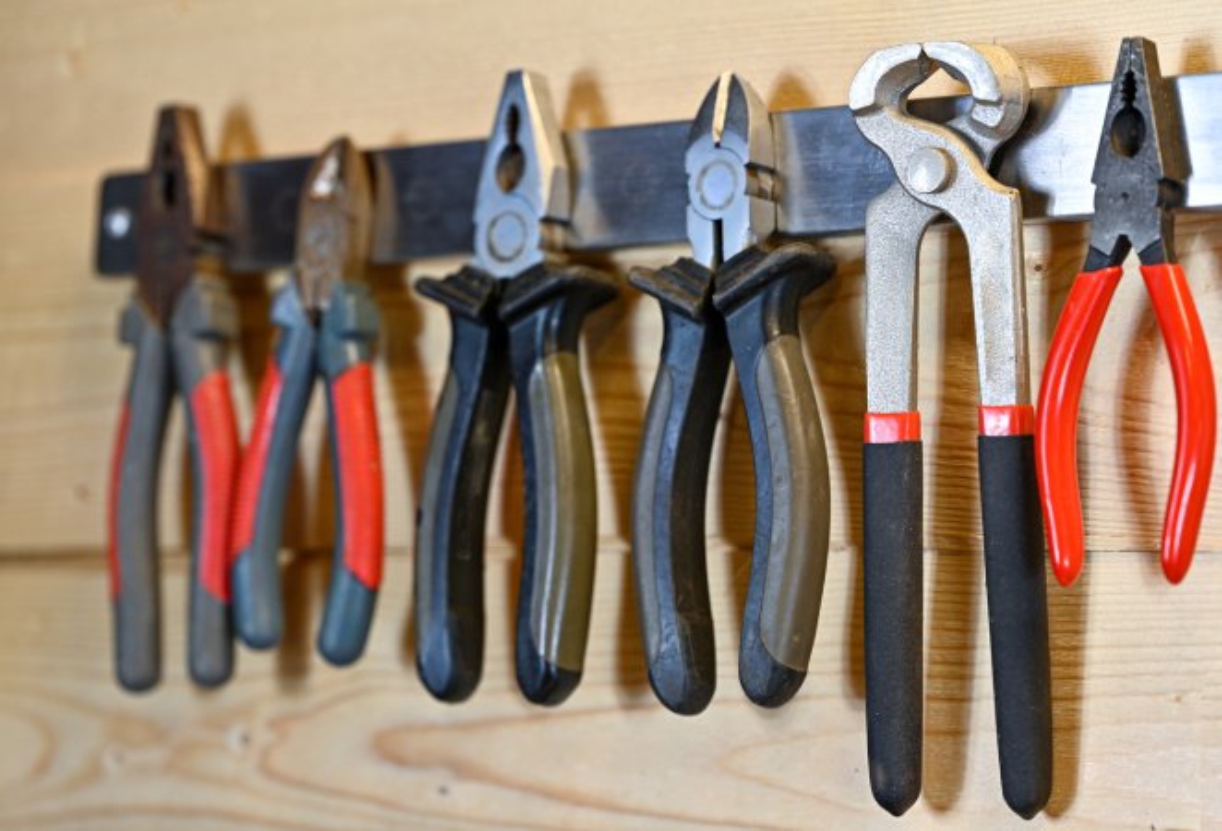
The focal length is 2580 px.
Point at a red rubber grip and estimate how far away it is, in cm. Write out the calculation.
Position in the image: (1066, 418)
Edges: (1062, 584), (1084, 274)
Span in the image = sqrt((1084 - 1062)^2 + (584 - 274)^2) = 311 px
Actual span: about 8.6 cm
Distance = focal length * actual span / span in the image = 2580 * 8.6 / 311 = 71.3 cm
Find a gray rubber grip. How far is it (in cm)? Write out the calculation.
Position in the image: (779, 466)
Edges: (772, 252), (783, 702)
Span in the image = sqrt((783 - 772)^2 + (702 - 252)^2) = 450 px
Actual span: about 12.9 cm
Distance = focal length * actual span / span in the image = 2580 * 12.9 / 450 = 74.0 cm
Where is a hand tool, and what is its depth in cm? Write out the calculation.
Position in the image: (999, 414)
Edges: (938, 43), (1021, 813)
Span in the image = sqrt((1021 - 938)^2 + (813 - 43)^2) = 774 px
Actual span: about 21.8 cm
Distance = focal length * actual span / span in the image = 2580 * 21.8 / 774 = 72.7 cm
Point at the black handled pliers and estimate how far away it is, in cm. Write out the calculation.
Position in the image: (691, 399)
Edges: (696, 710), (735, 78)
Span in the image = sqrt((735 - 696)^2 + (710 - 78)^2) = 633 px
Actual span: about 18.6 cm
Distance = focal length * actual span / span in the image = 2580 * 18.6 / 633 = 75.8 cm
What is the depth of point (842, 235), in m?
0.79
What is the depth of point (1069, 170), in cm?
75.0
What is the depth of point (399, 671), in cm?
85.8
